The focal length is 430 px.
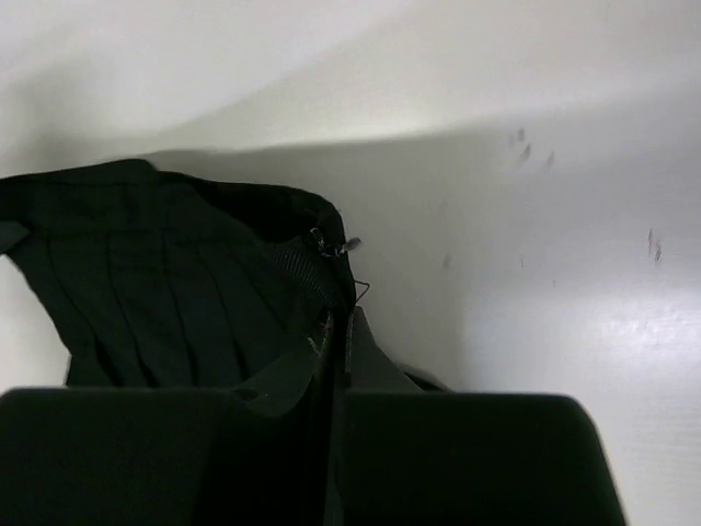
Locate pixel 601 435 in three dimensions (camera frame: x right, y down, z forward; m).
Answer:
(0.159, 0.116, 0.280)

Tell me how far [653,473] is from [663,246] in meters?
0.154

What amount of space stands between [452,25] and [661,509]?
33.3 cm

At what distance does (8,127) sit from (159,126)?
167mm

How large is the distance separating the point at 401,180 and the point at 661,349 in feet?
0.609

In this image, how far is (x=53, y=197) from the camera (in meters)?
0.291

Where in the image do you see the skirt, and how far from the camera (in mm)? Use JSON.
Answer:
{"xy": [164, 275], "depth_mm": 282}

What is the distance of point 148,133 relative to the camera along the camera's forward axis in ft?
1.070

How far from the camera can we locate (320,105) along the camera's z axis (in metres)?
0.276

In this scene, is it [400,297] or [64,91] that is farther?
[64,91]

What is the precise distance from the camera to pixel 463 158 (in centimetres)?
25.7

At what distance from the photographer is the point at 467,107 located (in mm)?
248

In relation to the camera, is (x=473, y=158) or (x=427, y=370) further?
(x=427, y=370)

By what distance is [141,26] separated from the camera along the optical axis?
0.301m

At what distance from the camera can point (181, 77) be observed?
0.993ft

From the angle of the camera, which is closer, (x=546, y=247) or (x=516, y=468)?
(x=516, y=468)

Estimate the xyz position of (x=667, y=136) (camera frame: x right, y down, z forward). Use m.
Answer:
(0.160, -0.064, 0.221)

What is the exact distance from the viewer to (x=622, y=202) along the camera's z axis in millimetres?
237
